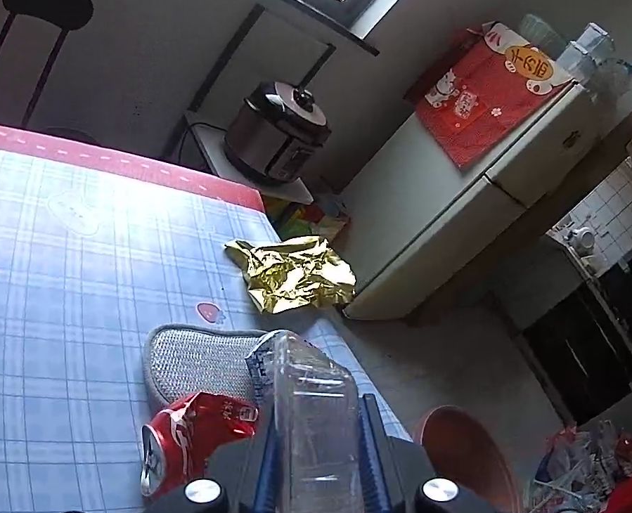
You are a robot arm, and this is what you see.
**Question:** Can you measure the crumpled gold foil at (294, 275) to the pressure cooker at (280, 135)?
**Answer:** 0.79 m

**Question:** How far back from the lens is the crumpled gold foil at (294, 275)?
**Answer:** 0.50 m

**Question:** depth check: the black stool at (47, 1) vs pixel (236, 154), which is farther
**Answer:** pixel (236, 154)

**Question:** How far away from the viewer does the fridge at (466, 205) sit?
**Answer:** 1.51 m

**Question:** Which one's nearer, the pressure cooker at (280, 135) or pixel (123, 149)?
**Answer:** the pressure cooker at (280, 135)

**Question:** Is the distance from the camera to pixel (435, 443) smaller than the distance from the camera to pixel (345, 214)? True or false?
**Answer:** true

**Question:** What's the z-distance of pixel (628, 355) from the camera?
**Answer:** 2.49 m

